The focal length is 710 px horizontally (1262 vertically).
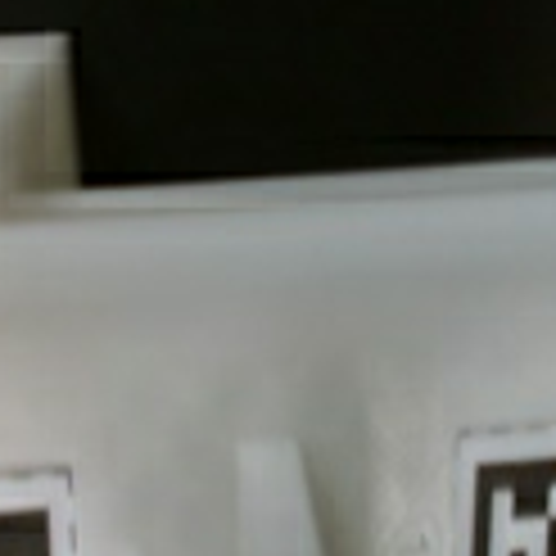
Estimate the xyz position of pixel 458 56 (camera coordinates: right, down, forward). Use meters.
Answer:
(0.035, -0.024, 0.141)

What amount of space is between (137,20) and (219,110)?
0.018 m

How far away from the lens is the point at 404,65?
140 mm

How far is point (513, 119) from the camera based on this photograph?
0.473ft

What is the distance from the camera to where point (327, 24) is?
0.137 m

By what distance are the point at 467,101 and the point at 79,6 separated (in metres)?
0.075

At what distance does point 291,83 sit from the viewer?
0.138m

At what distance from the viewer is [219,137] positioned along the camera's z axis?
5.45 inches

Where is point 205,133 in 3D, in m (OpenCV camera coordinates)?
(-0.014, -0.016, 0.138)

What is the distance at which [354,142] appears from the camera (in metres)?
0.142

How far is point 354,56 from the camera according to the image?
0.456 ft

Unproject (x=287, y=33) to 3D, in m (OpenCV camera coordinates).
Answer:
(0.002, -0.026, 0.137)

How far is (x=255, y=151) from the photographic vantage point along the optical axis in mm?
140

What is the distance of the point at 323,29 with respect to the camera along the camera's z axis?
13.7 centimetres
